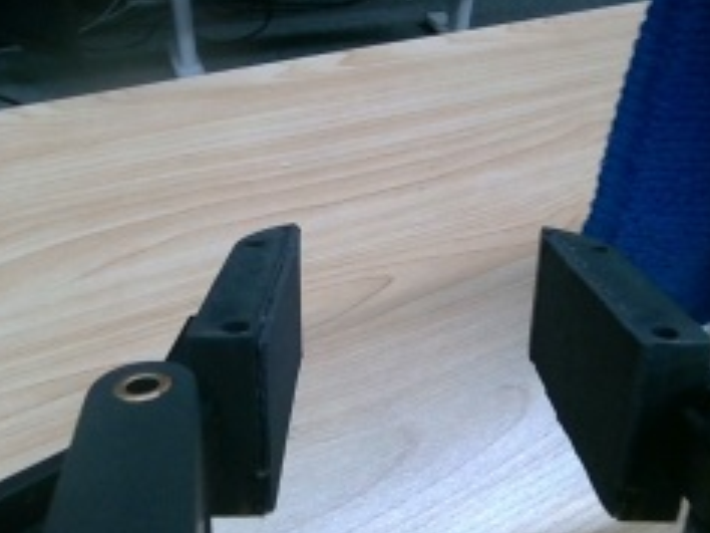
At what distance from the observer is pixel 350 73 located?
36.2 centimetres

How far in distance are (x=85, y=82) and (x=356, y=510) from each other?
1.56m

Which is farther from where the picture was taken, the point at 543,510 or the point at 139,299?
the point at 139,299

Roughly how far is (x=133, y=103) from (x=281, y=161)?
89 mm

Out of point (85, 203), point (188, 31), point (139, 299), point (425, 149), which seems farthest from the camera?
point (188, 31)

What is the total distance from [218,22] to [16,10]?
56.3 cm

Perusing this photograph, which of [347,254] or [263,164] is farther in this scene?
[263,164]

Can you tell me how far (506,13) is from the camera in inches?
78.77

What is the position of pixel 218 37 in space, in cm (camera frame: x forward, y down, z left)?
(171.4, -60.8, 36.3)

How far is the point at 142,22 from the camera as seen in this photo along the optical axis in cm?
175.5

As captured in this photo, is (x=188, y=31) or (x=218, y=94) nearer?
(x=218, y=94)

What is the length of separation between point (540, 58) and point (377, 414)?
0.881 ft

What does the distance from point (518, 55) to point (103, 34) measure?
1.59m

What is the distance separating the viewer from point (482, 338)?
235 mm

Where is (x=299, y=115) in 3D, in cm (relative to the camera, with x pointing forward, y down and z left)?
(33.1, -7.7, 2.8)

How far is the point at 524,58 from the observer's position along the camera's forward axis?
38.8 cm

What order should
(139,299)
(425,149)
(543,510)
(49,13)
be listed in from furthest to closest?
(49,13), (425,149), (139,299), (543,510)

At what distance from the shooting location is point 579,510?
0.19 metres

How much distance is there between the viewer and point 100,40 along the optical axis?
65.79 inches

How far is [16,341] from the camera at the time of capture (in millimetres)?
224

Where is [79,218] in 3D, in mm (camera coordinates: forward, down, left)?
(268, -20, 113)

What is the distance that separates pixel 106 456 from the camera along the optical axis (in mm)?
60

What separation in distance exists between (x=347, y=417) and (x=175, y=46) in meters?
1.48
